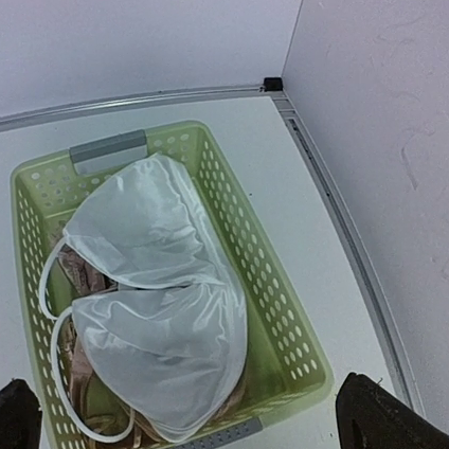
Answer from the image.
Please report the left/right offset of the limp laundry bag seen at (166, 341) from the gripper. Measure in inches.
left 0.7 inches
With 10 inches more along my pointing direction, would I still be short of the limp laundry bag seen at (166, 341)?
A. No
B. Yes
A
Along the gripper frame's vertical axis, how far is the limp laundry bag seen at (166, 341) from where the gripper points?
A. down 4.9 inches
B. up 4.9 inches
A
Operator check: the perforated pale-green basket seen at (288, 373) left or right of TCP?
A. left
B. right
B
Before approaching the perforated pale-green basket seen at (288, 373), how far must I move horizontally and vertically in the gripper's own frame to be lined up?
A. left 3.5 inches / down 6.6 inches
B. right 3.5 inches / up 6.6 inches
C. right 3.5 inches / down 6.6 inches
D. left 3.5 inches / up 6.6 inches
C
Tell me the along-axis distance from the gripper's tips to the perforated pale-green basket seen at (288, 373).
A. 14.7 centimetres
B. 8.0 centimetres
A
